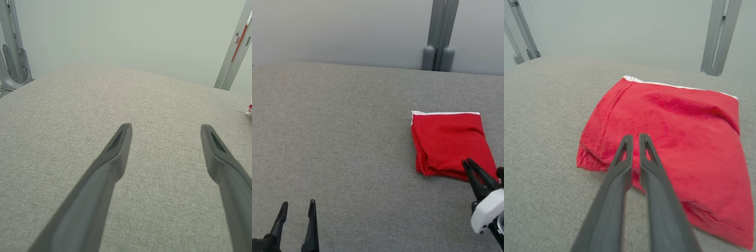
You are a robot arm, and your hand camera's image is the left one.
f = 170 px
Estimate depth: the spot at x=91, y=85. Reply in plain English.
The camera is 38.9 centimetres from the spot at x=91, y=85.
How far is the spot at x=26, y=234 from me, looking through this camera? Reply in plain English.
The depth is 18.2 centimetres.
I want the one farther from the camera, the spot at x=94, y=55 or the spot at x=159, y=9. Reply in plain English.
The spot at x=94, y=55 is further away.
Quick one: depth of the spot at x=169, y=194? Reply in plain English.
It's about 20.0 centimetres away.
